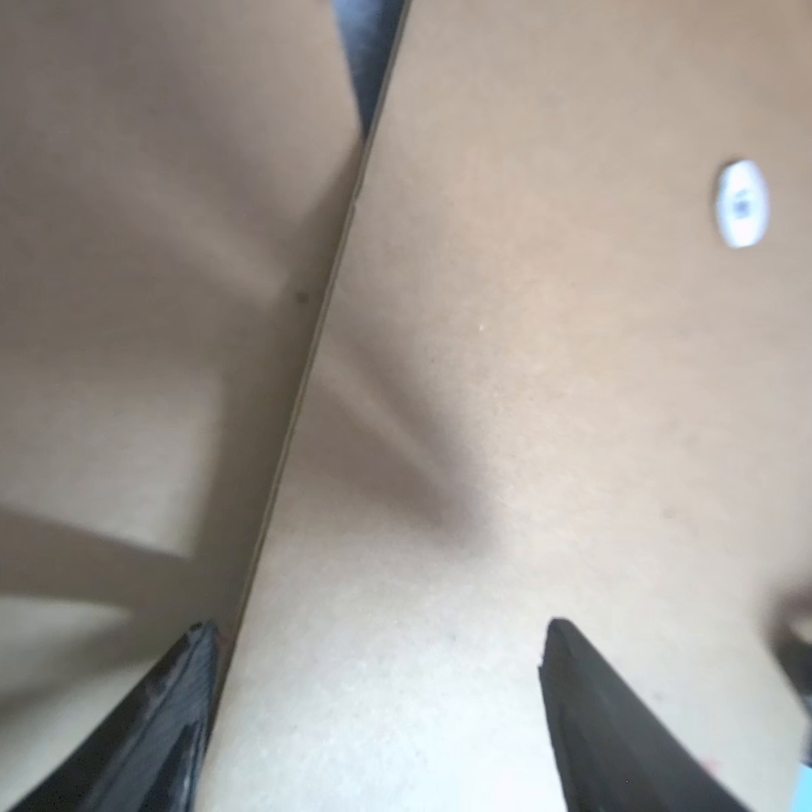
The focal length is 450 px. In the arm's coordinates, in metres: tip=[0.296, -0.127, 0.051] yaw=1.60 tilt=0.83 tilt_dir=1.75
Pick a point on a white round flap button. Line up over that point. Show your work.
White round flap button: pixel (741, 190)
Spot straight below the gripper: (345, 622)
Gap right in the picture: about 0.168 m
Gap up in the picture: about 0.087 m
Picture right, in the arm's axes = (cos(yaw), sin(yaw)) = (cos(1.60), sin(1.60)) = (-0.029, 1.000)
Picture up, in the arm's axes = (-sin(yaw), cos(yaw)) = (-1.000, -0.029)
Move = gap right * picture right + gap up * picture up = 0.168 * (-0.029, 1.000) + 0.087 * (-1.000, -0.029) = (-0.092, 0.165) m
Goal = tip + move = (0.296, -0.127) + (-0.092, 0.165) = (0.204, 0.038) m
Distance to move = sqrt((-0.092)^2 + 0.165^2) = 0.189 m
Already lined up (within 0.02 m)? 0.189 >= 0.02, so no
